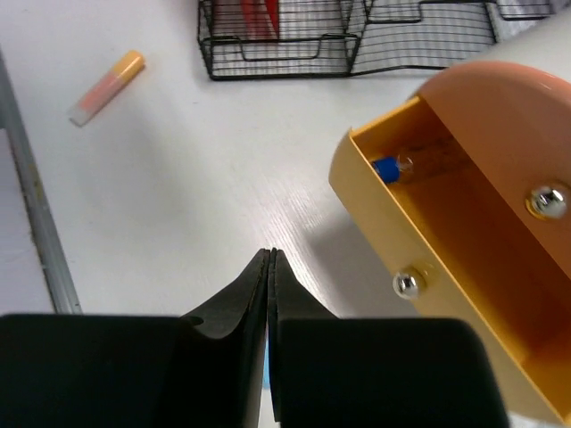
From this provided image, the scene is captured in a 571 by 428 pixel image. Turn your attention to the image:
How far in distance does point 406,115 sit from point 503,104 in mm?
72

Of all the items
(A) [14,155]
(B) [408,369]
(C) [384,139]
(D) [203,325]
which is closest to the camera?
(B) [408,369]

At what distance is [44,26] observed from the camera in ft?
1.559

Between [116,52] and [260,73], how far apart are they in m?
0.197

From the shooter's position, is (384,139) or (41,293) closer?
(384,139)

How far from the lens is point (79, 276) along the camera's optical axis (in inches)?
14.86

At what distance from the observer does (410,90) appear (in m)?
0.462

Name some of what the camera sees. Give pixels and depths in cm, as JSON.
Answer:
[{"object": "drawer", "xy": [464, 232], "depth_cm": 30.1}, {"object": "blue cap", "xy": [393, 167], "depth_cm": 28.3}]

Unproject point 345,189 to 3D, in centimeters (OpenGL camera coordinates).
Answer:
(4.8, 2.4, -28.3)

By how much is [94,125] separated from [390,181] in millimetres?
366

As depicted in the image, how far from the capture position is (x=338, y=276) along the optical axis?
0.386 metres

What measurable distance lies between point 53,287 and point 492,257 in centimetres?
43.5

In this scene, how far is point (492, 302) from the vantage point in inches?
11.19

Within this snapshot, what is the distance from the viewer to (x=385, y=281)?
0.386m

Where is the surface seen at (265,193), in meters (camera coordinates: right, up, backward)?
(-0.024, 0.030, -0.412)

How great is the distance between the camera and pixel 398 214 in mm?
236

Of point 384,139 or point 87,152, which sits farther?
point 87,152

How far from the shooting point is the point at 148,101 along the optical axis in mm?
445
